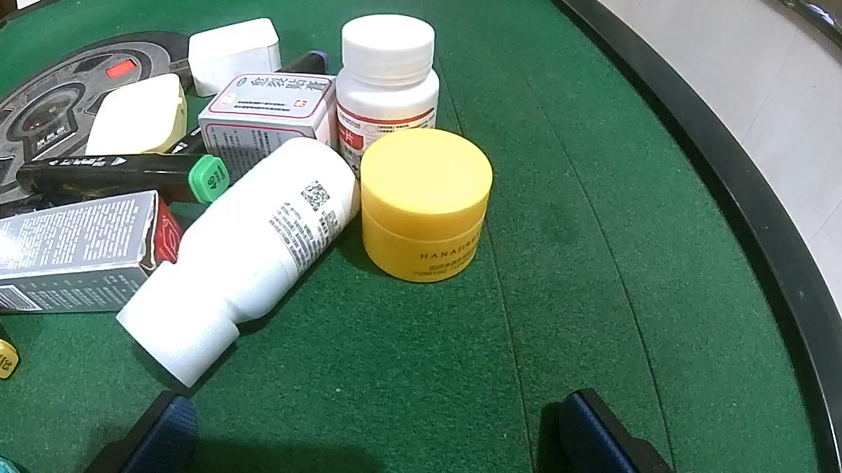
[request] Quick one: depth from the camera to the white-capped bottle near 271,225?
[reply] 11.4 cm
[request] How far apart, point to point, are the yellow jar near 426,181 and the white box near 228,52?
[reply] 15.0 cm
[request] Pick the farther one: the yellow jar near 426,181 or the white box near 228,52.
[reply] the white box
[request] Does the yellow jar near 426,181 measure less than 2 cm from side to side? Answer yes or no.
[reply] no
